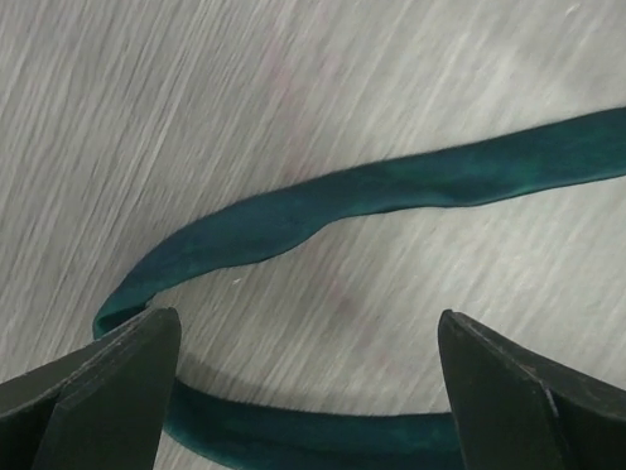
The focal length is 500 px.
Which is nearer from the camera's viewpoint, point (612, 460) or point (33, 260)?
point (612, 460)

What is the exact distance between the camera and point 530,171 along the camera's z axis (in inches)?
8.07

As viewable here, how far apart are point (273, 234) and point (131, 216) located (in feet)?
0.198

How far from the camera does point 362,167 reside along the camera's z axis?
0.678 feet

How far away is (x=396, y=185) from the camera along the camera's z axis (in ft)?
0.674

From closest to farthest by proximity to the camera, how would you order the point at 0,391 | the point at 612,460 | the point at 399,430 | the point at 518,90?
the point at 612,460
the point at 0,391
the point at 518,90
the point at 399,430

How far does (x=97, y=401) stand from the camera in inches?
3.64

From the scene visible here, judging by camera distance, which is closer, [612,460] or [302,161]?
[612,460]

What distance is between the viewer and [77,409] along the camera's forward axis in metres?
0.085

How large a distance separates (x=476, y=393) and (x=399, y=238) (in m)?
0.105

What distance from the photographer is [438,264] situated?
0.702 feet

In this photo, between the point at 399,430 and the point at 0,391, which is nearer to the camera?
the point at 0,391

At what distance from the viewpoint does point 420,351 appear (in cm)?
22.1

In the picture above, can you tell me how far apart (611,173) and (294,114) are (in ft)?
0.442

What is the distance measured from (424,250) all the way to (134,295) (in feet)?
0.413

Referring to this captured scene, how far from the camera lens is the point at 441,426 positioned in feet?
0.739

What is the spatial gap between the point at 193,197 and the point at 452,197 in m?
0.108

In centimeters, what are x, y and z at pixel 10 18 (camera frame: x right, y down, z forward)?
(-11.9, -8.5, 19.8)

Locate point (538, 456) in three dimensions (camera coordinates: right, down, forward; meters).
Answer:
(0.038, 0.038, 0.081)

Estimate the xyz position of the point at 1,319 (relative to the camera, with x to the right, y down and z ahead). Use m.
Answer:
(-0.138, 0.037, 0.218)

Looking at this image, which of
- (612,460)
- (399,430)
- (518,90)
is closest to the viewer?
(612,460)

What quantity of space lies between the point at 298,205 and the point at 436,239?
6.1 centimetres

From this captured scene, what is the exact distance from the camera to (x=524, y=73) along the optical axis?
0.201 metres
